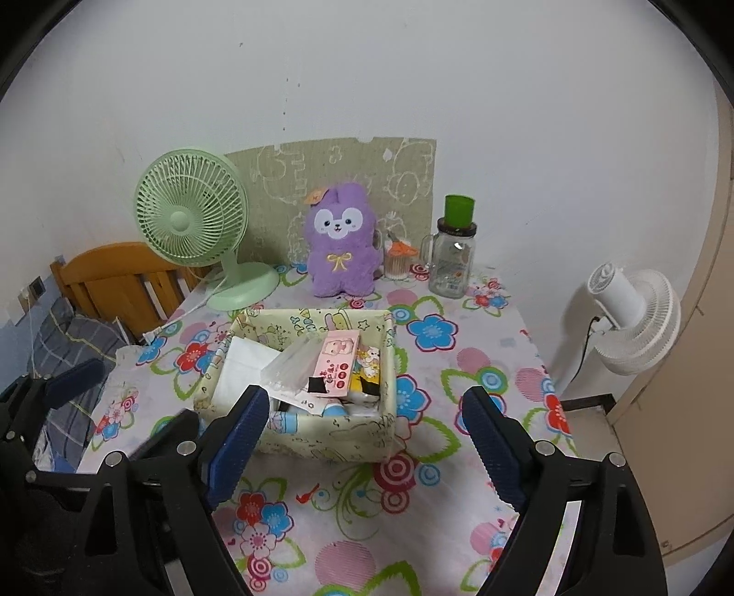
Q: Which is the more faraway one, the purple plush toy or the pink tissue pack?
A: That's the purple plush toy.
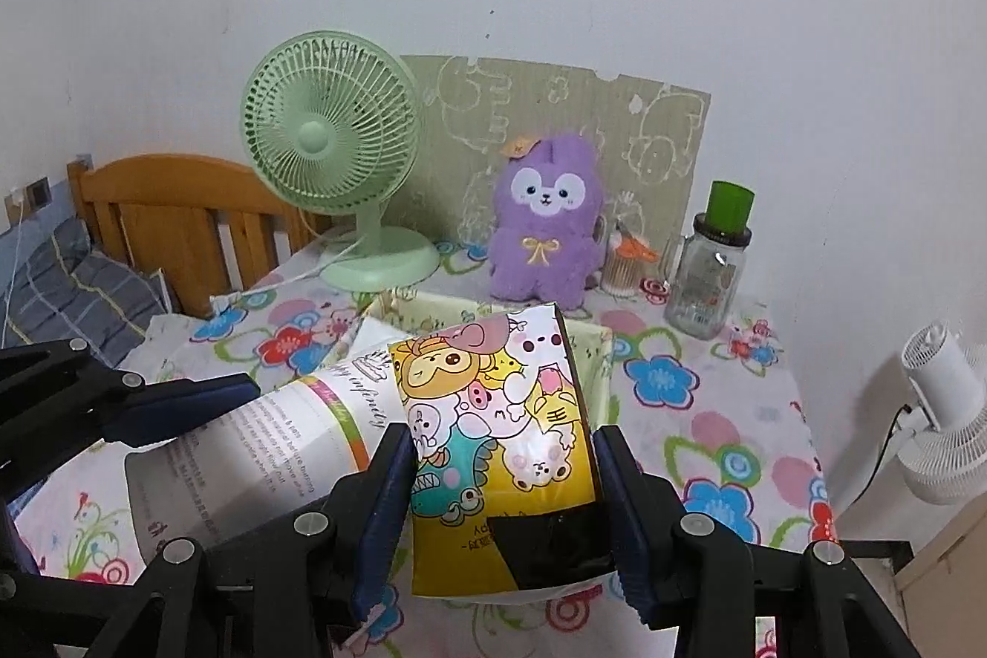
Q: Which is the more faraway one, the small packet at (504,491) or the desk fan at (330,108)?
A: That's the desk fan.
